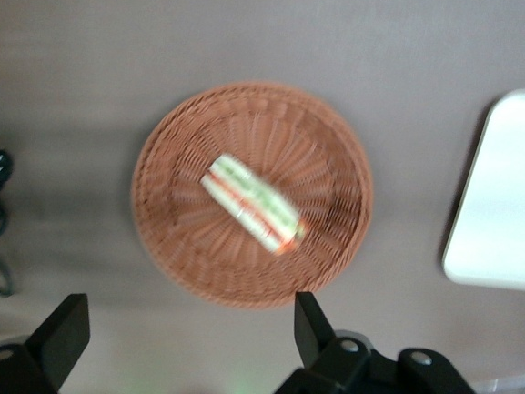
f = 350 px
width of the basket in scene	29 centimeters
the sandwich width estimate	6 centimeters
